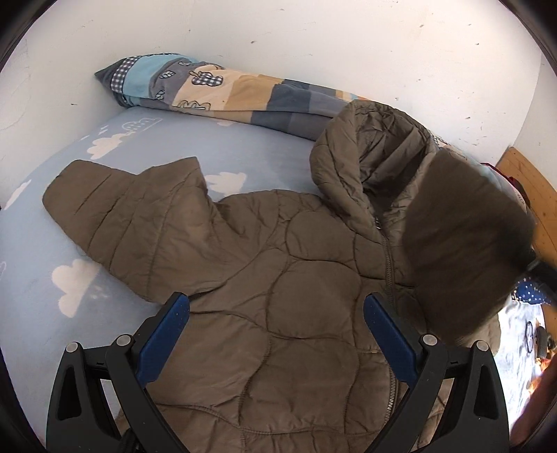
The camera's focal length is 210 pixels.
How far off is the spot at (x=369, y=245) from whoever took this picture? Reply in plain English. Along the camera's viewing axis, the spot at (x=369, y=245) is 29.7 cm out.
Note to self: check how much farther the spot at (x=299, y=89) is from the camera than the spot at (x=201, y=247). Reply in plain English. The additional distance from the camera to the spot at (x=299, y=89), beyond the spot at (x=201, y=247), is 32.1 cm.
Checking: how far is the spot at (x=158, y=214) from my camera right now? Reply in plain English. The z-distance from the camera to the spot at (x=158, y=214) is 20.6 cm.
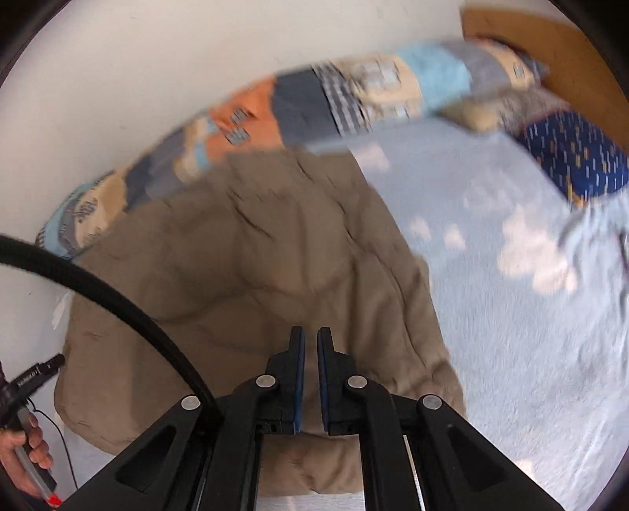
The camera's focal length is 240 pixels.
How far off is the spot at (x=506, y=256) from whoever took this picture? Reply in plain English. Along the camera's viewing axis, the spot at (x=506, y=256) is 20.2 cm out.
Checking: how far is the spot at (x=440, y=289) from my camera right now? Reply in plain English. The z-distance from the camera to the spot at (x=440, y=289) is 21.1 cm.
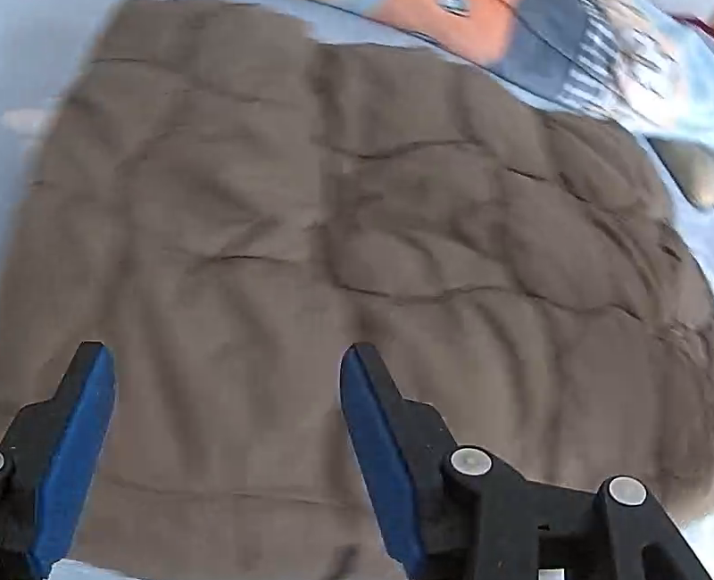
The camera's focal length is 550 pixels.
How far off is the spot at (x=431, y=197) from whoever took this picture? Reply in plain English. Along the camera's viewing axis, the spot at (x=431, y=197) is 27.3 cm out.
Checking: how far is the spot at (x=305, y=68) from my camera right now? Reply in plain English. The z-distance from the camera to the spot at (x=305, y=68) is 28.4 cm.
